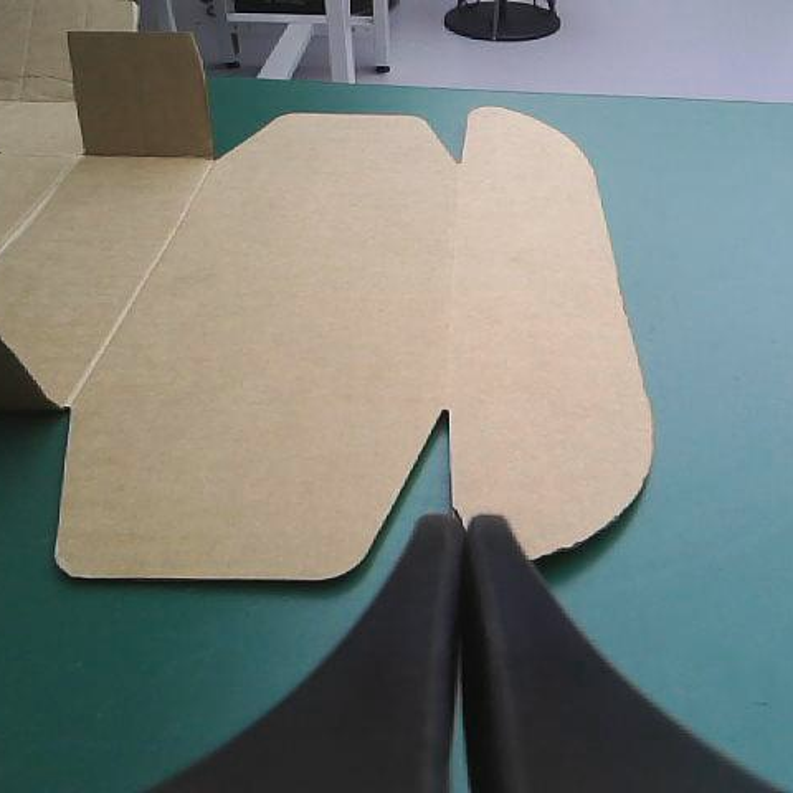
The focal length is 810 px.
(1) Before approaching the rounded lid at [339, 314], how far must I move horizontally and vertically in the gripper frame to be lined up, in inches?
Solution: The gripper should go 2.6 inches left and 2.5 inches down.
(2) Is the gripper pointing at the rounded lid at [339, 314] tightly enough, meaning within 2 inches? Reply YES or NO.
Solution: NO
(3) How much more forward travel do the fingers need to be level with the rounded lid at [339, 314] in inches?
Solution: Around 12.8 inches to go.
